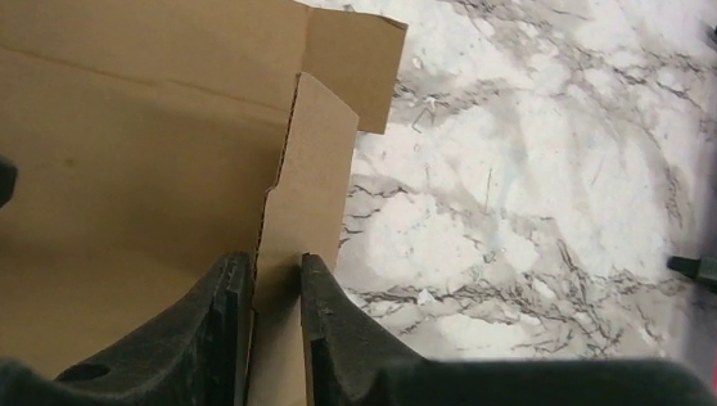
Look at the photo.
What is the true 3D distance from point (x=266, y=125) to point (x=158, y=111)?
4.3 cm.

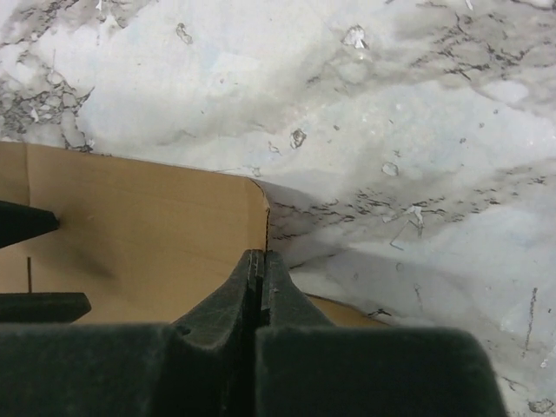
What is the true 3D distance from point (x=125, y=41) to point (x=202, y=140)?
7.2 cm.

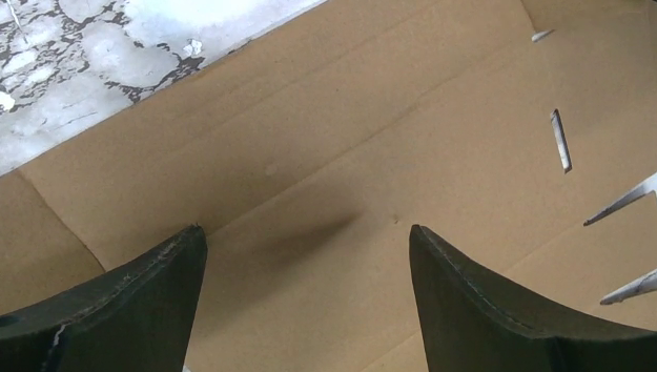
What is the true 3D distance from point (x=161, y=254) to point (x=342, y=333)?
9.4 cm.

